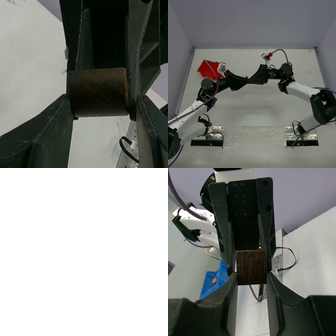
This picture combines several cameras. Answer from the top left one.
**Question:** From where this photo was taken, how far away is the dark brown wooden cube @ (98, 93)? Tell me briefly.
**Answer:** Roughly 15.0 centimetres from the viewpoint.

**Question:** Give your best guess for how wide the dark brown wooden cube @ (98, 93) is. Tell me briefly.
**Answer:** Approximately 3.3 centimetres.

